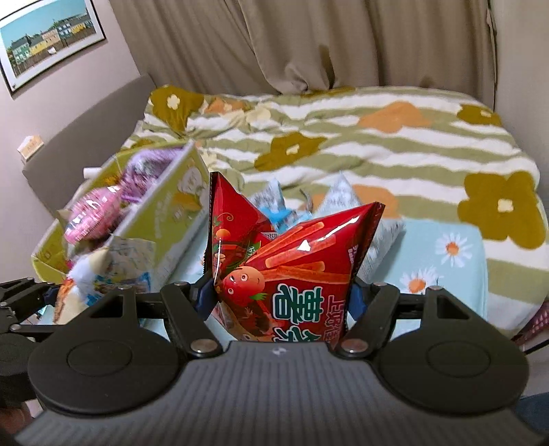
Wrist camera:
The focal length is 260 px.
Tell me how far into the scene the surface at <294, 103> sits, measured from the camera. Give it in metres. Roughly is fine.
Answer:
~1.10 m
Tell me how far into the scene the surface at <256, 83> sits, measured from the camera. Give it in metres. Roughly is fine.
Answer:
~1.40 m
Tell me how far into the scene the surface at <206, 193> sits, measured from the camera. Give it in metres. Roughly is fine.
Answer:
~0.42 m
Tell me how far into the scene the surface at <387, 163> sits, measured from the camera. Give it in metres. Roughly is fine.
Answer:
~0.70 m
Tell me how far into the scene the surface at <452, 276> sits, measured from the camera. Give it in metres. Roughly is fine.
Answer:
~0.24 m
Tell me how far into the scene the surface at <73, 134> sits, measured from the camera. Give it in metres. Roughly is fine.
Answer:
~1.01 m
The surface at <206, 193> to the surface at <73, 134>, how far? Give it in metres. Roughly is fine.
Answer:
~1.22 m
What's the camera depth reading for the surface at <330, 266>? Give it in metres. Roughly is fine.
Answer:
~0.11 m
